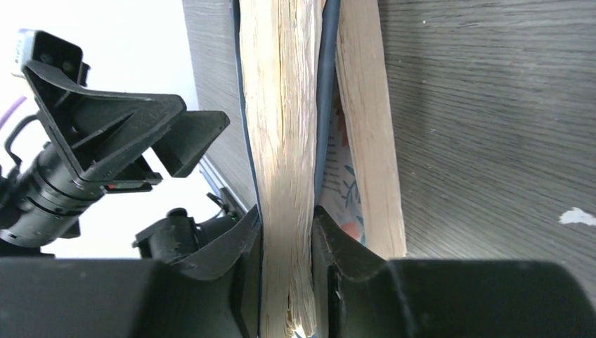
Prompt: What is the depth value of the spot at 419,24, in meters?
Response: 0.139 m

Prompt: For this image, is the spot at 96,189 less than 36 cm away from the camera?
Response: yes

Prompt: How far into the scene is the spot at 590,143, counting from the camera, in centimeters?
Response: 9.6 cm

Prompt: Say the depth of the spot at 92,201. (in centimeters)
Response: 26.4 cm

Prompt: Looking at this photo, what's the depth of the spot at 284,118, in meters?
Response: 0.106 m

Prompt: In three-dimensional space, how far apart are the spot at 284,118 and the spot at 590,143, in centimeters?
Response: 9.9 cm

